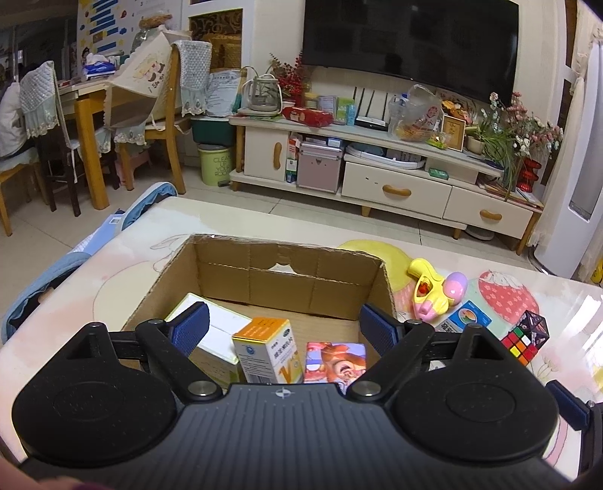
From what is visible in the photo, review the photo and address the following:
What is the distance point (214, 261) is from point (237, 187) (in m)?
1.271

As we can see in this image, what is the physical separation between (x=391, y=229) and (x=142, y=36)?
69.92 inches

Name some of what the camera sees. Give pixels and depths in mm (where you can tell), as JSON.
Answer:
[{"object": "picture box", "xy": [335, 360]}, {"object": "blue cushion", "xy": [57, 271]}, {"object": "dining table", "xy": [87, 124], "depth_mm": 1005}, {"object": "cartoon-print cover", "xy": [501, 298], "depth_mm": 351}, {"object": "cube puzzle", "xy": [526, 337]}, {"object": "orange-topped medicine box", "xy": [270, 349]}]

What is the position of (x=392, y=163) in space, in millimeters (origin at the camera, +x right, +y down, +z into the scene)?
(485, -357, 1207)

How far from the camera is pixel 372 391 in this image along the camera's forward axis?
0.059 meters

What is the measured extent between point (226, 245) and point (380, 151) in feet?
3.871

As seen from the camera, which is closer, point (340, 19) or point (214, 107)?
point (340, 19)

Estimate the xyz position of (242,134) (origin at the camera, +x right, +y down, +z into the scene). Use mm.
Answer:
(-234, -550, 1381)

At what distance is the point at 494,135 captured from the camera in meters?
1.131

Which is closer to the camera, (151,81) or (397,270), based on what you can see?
(397,270)

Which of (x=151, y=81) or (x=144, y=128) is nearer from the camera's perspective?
(x=151, y=81)

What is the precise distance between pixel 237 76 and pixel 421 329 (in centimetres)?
163.8

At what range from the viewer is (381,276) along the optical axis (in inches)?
10.47

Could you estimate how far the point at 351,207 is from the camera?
57.76 inches

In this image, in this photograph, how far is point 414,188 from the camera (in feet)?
3.988

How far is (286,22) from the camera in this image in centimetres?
118.8

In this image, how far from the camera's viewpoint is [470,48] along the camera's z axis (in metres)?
0.971

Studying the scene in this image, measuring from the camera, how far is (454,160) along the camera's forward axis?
1.115m
